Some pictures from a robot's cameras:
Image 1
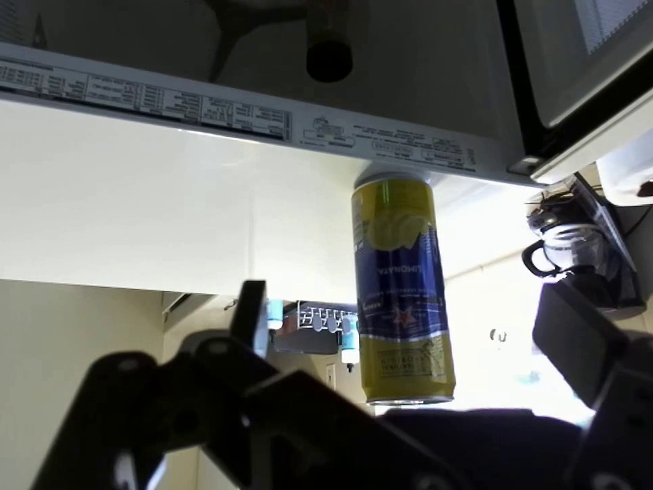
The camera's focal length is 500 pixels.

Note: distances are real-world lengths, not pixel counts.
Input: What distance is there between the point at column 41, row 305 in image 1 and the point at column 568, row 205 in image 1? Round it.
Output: 217 centimetres
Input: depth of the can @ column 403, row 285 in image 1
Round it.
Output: 30 centimetres
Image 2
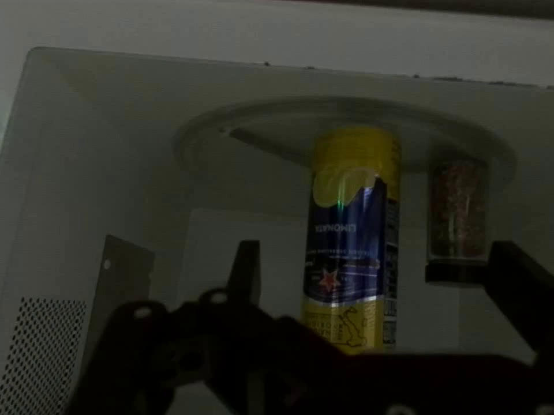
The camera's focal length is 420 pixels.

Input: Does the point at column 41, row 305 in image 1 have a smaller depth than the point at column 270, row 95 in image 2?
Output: no
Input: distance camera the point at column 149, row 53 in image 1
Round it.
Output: 58 centimetres
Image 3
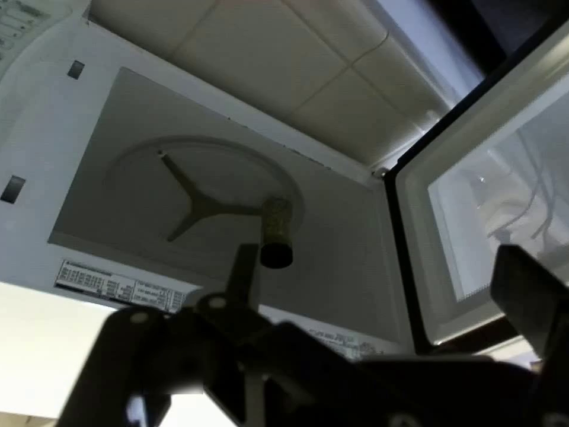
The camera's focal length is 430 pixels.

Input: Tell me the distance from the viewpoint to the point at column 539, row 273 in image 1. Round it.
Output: 113 centimetres
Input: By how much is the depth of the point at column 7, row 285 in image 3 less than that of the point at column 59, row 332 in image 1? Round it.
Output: 193 centimetres
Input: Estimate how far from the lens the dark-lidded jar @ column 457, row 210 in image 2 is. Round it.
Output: 29 centimetres
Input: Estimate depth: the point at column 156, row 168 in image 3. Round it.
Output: 57 centimetres
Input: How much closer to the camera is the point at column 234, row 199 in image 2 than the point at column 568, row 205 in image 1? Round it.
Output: 55 centimetres
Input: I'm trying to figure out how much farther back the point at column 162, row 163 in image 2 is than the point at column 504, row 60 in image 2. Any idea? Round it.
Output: 17 centimetres
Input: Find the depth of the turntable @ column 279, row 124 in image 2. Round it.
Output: 29 centimetres
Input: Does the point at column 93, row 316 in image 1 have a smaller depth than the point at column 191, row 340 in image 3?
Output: no
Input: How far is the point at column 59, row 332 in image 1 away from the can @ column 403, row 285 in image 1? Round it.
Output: 231 centimetres
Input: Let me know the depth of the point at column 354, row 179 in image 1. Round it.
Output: 34 centimetres
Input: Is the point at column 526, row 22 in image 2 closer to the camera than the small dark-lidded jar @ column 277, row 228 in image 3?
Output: yes
